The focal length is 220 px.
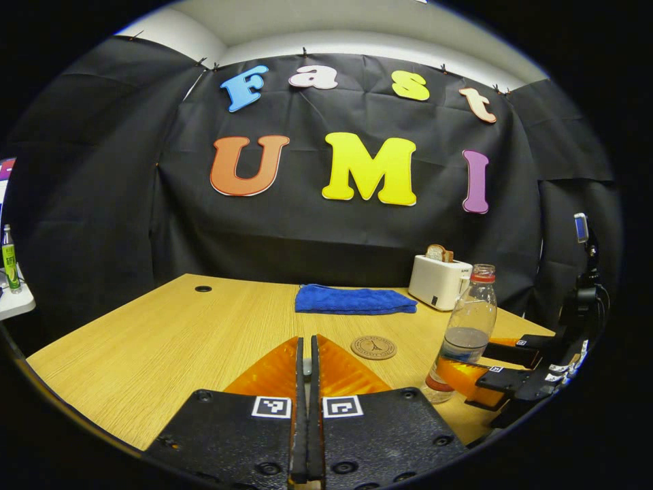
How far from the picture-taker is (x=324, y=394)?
3.11 inches

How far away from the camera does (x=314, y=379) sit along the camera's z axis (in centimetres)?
9.3

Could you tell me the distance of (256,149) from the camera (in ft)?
2.25

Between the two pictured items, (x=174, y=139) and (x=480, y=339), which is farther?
(x=174, y=139)

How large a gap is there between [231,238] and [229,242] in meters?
0.02

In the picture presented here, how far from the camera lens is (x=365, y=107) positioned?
26.25 inches

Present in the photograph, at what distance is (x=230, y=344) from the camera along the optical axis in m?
0.31

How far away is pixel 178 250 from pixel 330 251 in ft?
1.88

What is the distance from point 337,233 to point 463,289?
43.7 cm

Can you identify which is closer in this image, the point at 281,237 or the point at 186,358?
the point at 186,358

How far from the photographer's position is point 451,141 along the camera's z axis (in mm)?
667

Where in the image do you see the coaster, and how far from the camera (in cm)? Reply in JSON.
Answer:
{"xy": [373, 347], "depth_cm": 35.3}

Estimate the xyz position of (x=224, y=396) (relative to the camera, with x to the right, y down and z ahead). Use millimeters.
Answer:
(-41, 73, 61)

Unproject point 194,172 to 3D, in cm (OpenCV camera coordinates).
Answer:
(-49.2, -31.5, 65.6)

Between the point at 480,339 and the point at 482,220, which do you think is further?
the point at 482,220

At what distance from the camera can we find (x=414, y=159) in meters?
0.68

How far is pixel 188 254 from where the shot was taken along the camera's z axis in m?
0.68

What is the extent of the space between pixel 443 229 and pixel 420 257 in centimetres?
17.2
